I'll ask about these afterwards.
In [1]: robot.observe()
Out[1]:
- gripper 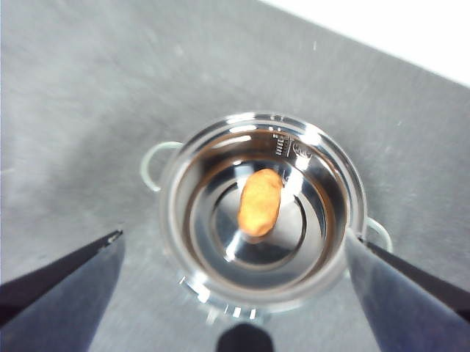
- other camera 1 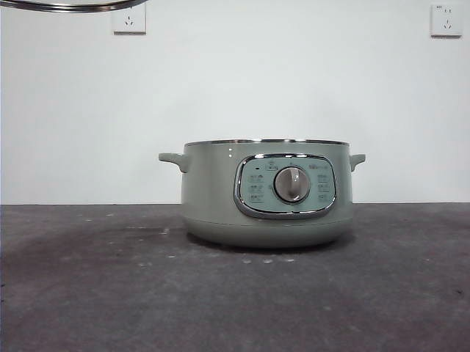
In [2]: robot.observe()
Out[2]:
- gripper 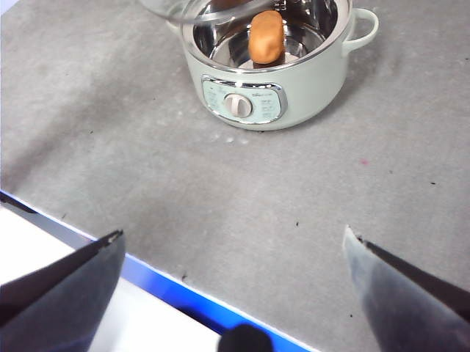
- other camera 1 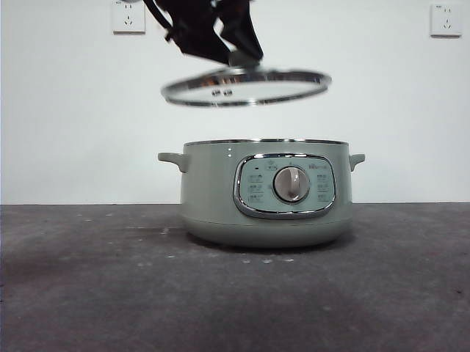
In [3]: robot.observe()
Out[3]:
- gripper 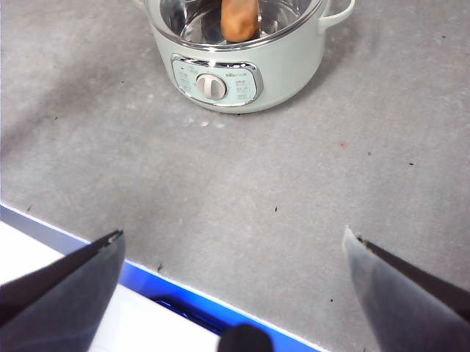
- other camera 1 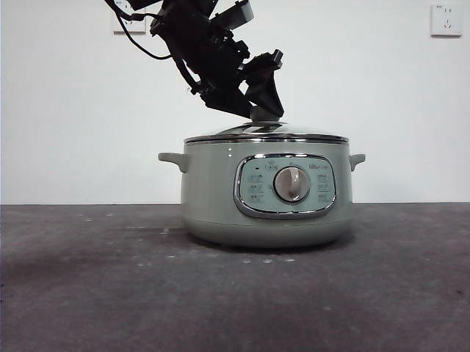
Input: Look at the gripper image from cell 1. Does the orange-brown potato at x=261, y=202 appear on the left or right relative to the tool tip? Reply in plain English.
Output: Looks like right.
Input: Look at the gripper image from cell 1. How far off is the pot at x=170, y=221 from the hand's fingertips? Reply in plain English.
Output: 26.3 centimetres from the fingertips.
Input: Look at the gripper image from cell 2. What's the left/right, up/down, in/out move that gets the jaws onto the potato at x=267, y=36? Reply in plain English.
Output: 4.0 centimetres right, 8.6 centimetres up and 40.7 centimetres forward from the fingertips.
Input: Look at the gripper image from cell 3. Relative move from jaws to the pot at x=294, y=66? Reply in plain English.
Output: Head 7.0 centimetres right, 4.8 centimetres up and 33.5 centimetres forward.
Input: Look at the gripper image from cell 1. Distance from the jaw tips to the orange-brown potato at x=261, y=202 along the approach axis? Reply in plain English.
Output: The orange-brown potato at x=261, y=202: 25.4 centimetres.
